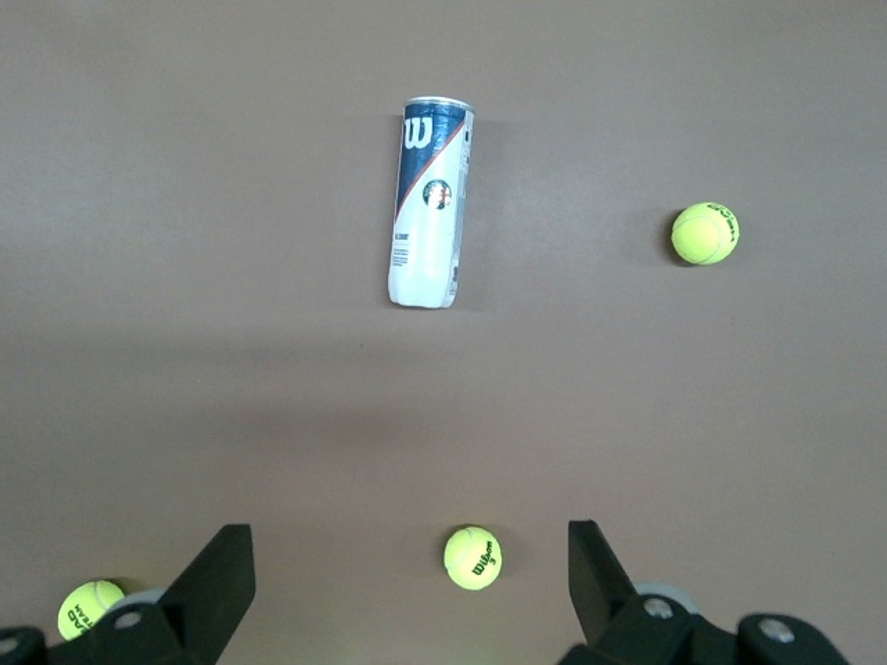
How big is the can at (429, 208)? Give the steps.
Actual size ≈ 20.6 cm
Opposite edges: (420, 306), (440, 98)
Apparent size = sqrt((440 - 420)^2 + (306 - 98)^2) = 209 px
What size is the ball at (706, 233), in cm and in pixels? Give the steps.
Actual size ≈ 6.5 cm
Opposite edges: (706, 202), (706, 263)
Apparent size = 263 - 202 = 61 px
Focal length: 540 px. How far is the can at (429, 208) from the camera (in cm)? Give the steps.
Depth = focal length * actual size / apparent size = 540 * 20.6 / 209 = 53.2 cm
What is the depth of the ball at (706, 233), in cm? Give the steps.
Depth = focal length * actual size / apparent size = 540 * 6.5 / 61 = 57.5 cm
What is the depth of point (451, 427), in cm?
64.7
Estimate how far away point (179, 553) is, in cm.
66.8
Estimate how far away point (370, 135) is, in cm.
60.1
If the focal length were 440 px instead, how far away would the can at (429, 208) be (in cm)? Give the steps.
Depth = focal length * actual size / apparent size = 440 * 20.6 / 209 = 43.4 cm
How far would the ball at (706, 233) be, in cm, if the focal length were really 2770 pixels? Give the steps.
Depth = focal length * actual size / apparent size = 2770 * 6.5 / 61 = 295.2 cm
